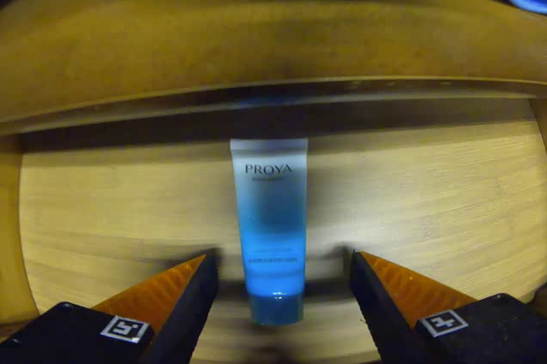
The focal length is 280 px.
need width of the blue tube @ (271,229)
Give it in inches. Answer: 1.3 in
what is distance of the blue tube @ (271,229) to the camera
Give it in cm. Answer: 13.1 cm
